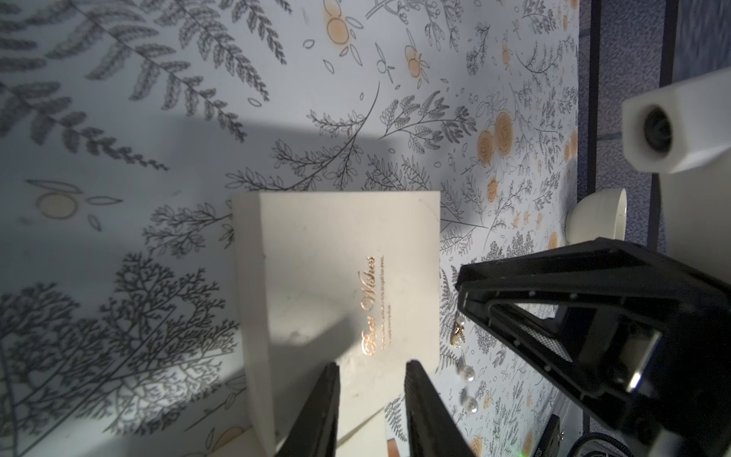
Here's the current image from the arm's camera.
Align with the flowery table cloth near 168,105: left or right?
left

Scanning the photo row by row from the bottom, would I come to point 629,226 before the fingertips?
no

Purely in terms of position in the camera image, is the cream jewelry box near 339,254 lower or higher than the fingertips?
higher

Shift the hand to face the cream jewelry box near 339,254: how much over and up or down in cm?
left by 1.0 cm, then up by 3.7 cm

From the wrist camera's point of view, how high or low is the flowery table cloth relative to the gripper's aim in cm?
up by 8.3 cm

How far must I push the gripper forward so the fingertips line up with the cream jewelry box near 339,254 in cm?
about 1.8 cm

